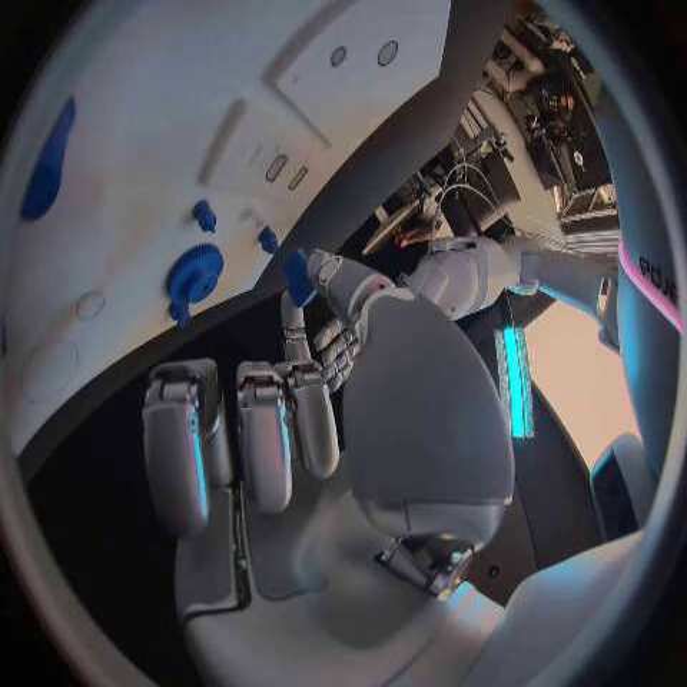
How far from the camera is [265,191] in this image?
0.148 meters

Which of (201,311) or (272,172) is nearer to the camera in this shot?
(272,172)

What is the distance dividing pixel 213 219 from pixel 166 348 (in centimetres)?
21.3

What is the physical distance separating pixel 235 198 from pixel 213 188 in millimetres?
35

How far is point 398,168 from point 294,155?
1.081ft

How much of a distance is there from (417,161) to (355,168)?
26.7 cm

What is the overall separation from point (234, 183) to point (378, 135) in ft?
0.662

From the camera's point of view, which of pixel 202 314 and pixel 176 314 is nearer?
pixel 176 314

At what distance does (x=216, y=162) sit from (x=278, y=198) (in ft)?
0.291

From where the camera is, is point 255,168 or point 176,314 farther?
point 176,314

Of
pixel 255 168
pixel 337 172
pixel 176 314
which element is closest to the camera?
pixel 255 168

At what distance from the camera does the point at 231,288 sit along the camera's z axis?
0.260 meters

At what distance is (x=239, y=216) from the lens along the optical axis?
0.158 meters

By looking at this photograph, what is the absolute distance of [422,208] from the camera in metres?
1.137

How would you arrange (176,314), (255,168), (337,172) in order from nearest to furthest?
1. (255,168)
2. (176,314)
3. (337,172)

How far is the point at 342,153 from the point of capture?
0.612 feet

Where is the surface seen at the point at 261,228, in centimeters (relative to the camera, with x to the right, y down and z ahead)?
(-9.1, -10.9, 20.4)

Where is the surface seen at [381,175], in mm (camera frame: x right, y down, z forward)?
(89, -273, 331)

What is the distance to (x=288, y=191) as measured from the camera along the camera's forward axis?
0.173m

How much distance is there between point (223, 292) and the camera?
0.827 ft

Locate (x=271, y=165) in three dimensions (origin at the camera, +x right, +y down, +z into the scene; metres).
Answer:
(-0.054, -0.115, 0.126)

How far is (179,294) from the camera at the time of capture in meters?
0.145

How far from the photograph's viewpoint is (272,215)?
0.659 ft
